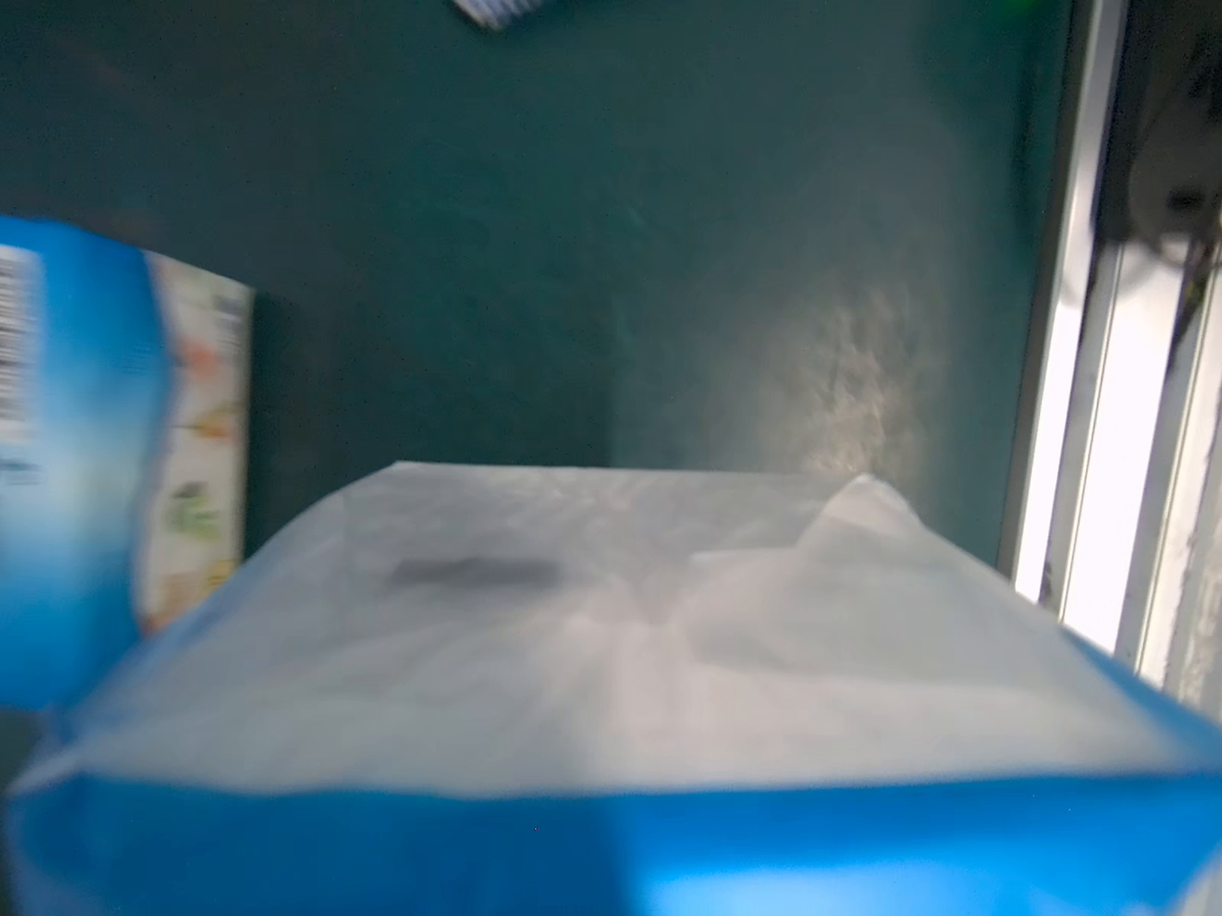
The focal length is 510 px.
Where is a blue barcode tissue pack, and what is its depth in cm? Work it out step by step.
Position in the image: (63, 358)
Edge pixels: (44, 705), (66, 226)
Span in the image = sqrt((66 - 44)^2 + (705 - 226)^2) = 480 px
Physical span ≈ 13.0 cm
Distance from the camera = focal length * physical span / span in the image = 510 * 13.0 / 480 = 13.8 cm
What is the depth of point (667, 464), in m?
0.195
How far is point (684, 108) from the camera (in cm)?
17.7
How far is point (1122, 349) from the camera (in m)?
0.178
